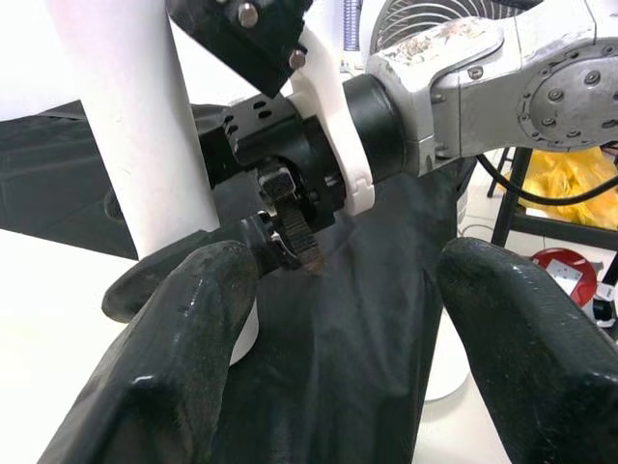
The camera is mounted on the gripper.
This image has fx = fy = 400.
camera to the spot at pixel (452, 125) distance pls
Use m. I'd say 0.169 metres.
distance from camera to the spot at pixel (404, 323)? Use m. I'd say 0.229 metres.
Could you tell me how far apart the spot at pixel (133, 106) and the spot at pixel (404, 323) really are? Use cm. The distance is about 17.7 centimetres.
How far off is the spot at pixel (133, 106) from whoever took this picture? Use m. 0.142 metres from the camera.
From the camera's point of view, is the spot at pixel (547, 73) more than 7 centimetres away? yes
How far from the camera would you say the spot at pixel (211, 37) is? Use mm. Looks like 117 millimetres.
